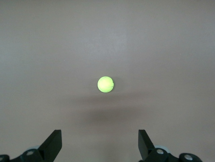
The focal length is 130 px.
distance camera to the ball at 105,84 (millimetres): 526
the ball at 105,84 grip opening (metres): 0.067
